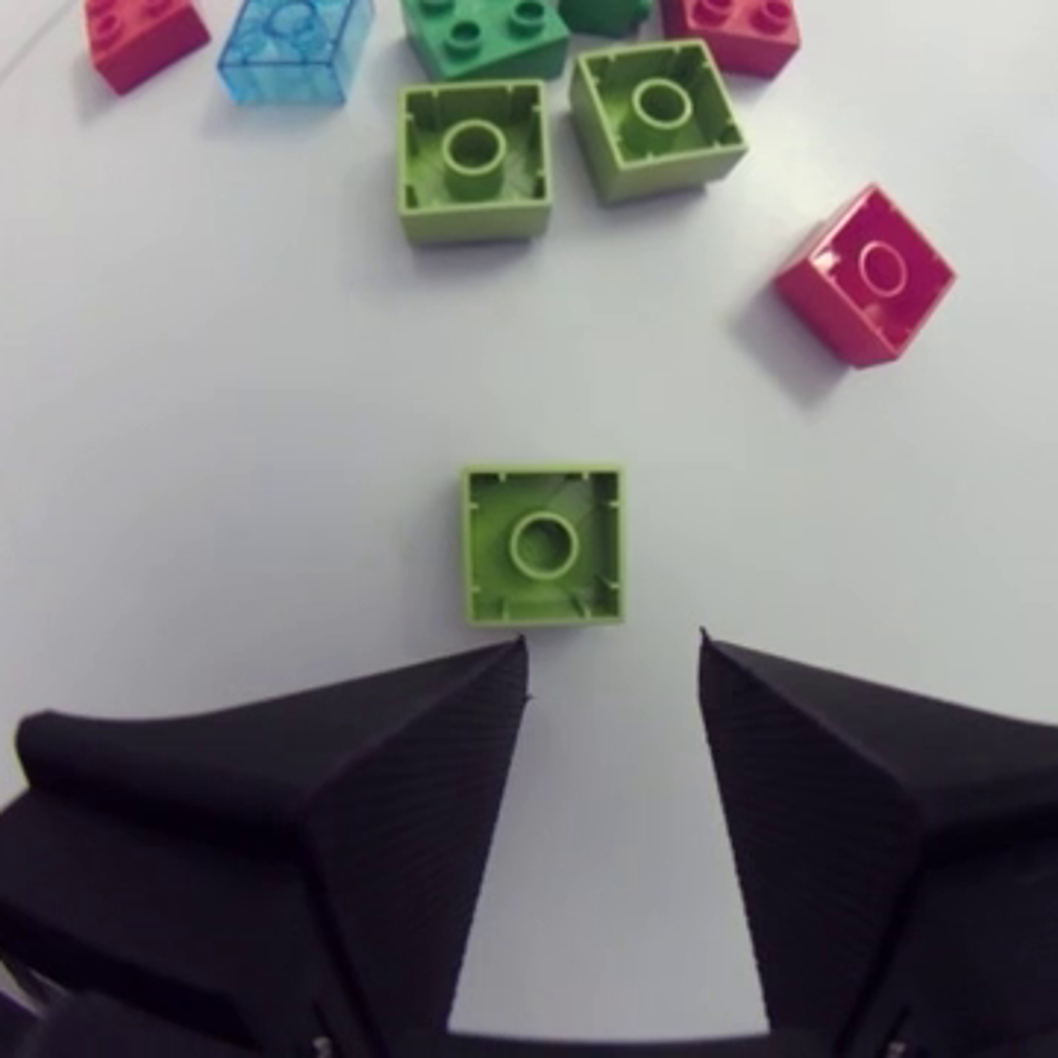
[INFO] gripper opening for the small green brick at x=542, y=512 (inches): 1.3
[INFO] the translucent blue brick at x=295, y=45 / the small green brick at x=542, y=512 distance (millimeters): 126
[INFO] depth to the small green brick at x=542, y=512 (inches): 5.5
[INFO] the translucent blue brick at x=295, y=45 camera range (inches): 4.7
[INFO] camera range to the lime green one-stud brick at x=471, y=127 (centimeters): 12.6
